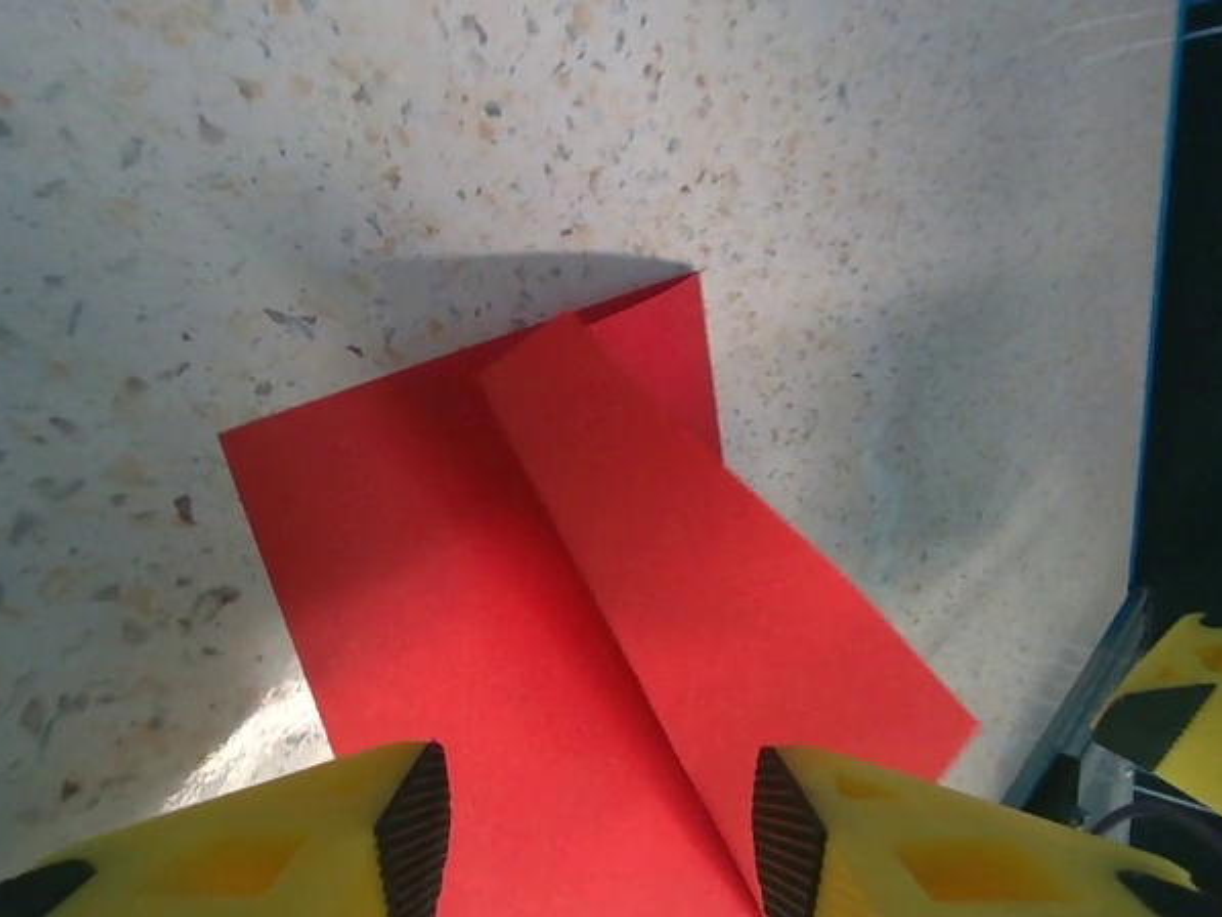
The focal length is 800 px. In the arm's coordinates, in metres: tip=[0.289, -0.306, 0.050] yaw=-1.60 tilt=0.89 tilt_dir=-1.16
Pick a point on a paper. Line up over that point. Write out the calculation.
Paper: pixel (422, 527)
Spot straight below the gripper: (414, 699)
Offset right in the picture ≈ 0.002 m
Offset up in the picture ≈ 0.026 m
Picture right, in the arm's axes = (cos(yaw), sin(yaw)) = (cos(-1.60), sin(-1.60)) = (-0.029, -1.000)
Picture up, in the arm's axes = (-sin(yaw), cos(yaw)) = (1.000, -0.029)
Move = offset right × picture right + offset up × picture up = 0.002 × (-0.029, -1.000) + 0.026 × (1.000, -0.029) = (0.026, -0.003) m
New position = tip + move = (0.289, -0.306) + (0.026, -0.003) = (0.315, -0.309) m
Distance to move = √(0.026² + (-0.003)²) = 0.026 m
Lined up already (within 0.02 m)? 0.026 ≥ 0.02, so no
